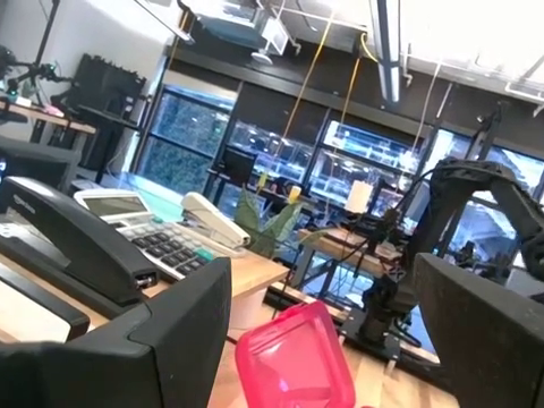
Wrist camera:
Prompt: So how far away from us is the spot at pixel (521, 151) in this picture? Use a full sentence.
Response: Seen from the camera, the spot at pixel (521, 151) lies at a depth of 3732 millimetres.

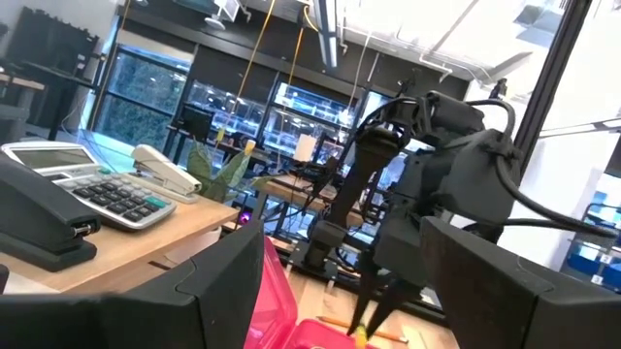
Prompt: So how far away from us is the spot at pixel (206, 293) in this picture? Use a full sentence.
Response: Seen from the camera, the spot at pixel (206, 293) lies at a depth of 61 millimetres.

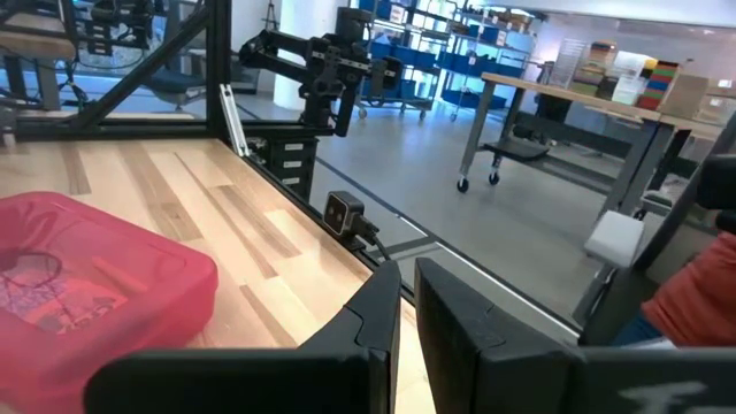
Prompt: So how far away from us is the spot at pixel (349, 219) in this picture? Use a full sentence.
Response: Seen from the camera, the spot at pixel (349, 219) lies at a depth of 475 millimetres.

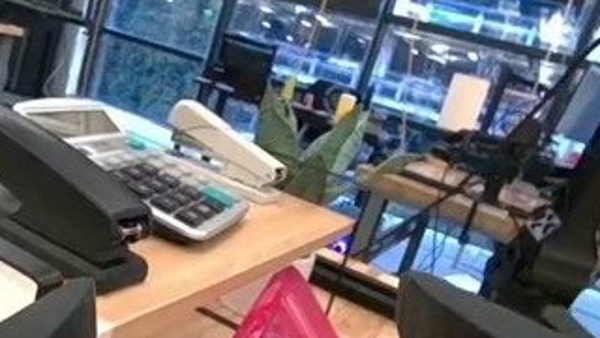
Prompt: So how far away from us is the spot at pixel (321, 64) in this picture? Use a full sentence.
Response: Seen from the camera, the spot at pixel (321, 64) lies at a depth of 3934 millimetres.

